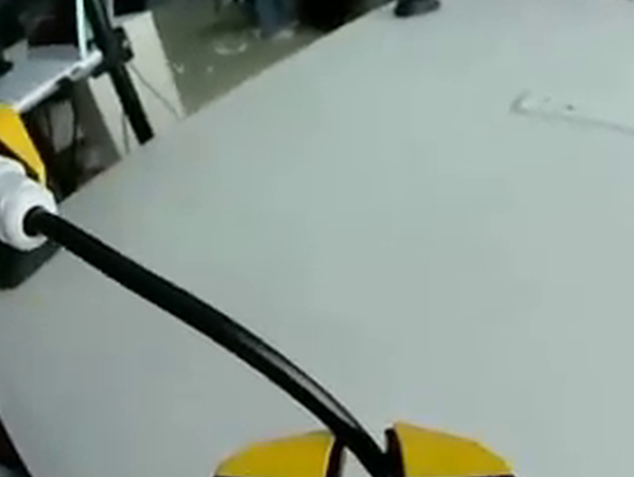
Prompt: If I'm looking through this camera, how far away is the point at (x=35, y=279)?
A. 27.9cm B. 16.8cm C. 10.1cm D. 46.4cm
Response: D

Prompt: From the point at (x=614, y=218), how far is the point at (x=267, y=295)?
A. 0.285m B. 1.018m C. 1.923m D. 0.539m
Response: A

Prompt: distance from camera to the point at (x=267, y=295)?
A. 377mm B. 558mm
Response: A

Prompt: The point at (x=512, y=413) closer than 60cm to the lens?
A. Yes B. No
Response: A

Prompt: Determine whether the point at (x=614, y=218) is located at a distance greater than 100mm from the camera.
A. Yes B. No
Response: A

